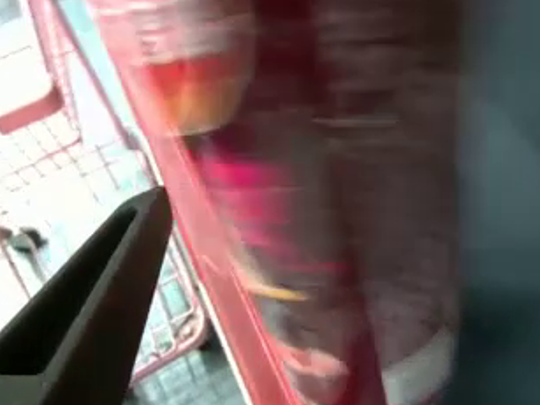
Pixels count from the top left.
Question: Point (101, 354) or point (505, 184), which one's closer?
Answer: point (101, 354)

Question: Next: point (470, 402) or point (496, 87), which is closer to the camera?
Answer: point (470, 402)

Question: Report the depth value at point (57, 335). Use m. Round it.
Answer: around 0.09 meters

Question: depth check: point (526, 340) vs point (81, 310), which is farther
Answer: point (526, 340)

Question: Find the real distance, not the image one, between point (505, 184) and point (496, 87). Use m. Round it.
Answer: around 0.06 meters

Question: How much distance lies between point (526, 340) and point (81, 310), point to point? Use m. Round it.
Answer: around 0.16 meters

